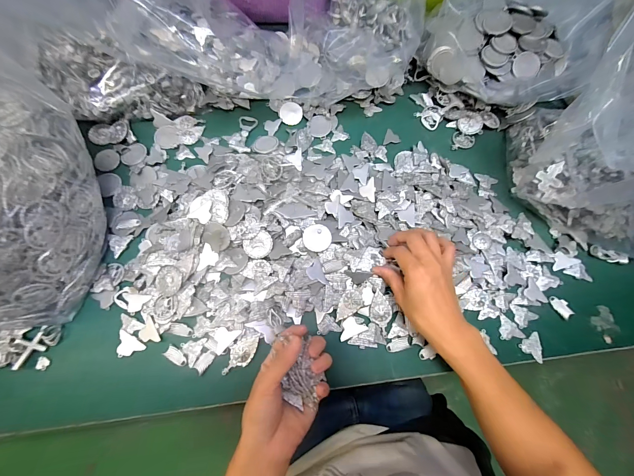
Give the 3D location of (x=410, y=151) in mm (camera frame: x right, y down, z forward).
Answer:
(148, -136, 449)

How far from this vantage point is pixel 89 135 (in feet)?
1.456

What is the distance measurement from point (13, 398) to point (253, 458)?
0.295 m

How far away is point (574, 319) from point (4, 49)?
849 mm

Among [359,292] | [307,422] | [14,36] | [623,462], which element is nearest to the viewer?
[307,422]

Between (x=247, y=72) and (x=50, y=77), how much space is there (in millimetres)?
284

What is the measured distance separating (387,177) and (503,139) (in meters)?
0.213

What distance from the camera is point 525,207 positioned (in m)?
0.422

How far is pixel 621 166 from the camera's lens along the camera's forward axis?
1.282ft

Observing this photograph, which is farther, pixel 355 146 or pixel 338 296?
pixel 355 146

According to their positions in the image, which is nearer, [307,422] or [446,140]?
[307,422]

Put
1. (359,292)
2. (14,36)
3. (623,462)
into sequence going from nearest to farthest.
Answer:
1. (359,292)
2. (14,36)
3. (623,462)

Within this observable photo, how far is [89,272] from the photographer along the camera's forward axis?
0.358 meters

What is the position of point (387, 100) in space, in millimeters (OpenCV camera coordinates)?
(118, -230, 480)

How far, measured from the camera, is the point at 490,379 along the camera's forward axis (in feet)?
0.944

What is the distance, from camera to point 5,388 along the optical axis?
32.8 cm

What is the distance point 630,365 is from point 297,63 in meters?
1.453

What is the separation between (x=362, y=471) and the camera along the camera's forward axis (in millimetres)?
273

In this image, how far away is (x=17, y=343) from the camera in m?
0.338

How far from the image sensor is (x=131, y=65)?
415mm

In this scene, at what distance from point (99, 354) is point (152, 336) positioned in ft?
0.209

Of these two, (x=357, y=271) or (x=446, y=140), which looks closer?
(x=357, y=271)

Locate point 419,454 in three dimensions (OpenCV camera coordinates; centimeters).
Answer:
(12.2, 25.8, 33.9)
